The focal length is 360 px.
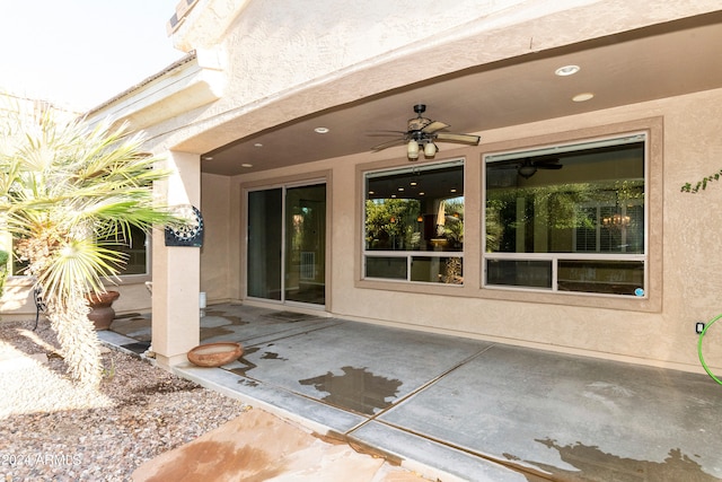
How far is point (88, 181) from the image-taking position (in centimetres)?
347

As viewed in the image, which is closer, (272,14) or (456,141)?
(272,14)

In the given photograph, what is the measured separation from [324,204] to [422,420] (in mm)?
4965

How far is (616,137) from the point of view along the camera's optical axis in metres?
4.43

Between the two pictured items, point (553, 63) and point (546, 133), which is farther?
point (546, 133)

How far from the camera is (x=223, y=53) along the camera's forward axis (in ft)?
11.5

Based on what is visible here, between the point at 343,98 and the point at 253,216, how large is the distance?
6.20 meters

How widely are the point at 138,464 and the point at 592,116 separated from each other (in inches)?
225

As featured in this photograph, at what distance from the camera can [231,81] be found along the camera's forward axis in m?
3.39

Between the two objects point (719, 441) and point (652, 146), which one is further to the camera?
point (652, 146)

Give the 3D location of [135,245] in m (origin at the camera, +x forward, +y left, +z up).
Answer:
(7.48, 4.66, -0.09)

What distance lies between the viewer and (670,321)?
4090 mm

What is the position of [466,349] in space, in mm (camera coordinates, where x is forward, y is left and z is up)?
(4871, -1422, -1460)

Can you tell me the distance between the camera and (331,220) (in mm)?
7012

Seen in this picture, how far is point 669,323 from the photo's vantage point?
161 inches

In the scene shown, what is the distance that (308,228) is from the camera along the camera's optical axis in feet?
24.9

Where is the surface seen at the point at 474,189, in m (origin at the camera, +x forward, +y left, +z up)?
(5.40, -1.69, 0.78)

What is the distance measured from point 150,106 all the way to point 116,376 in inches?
118

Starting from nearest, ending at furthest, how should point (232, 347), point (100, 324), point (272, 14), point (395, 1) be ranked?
point (395, 1)
point (272, 14)
point (232, 347)
point (100, 324)

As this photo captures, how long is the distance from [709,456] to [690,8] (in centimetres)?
272

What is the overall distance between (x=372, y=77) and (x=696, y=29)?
8.25 feet

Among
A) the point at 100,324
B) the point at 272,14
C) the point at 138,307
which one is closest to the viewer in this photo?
the point at 272,14

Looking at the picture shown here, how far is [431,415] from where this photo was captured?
2961 millimetres
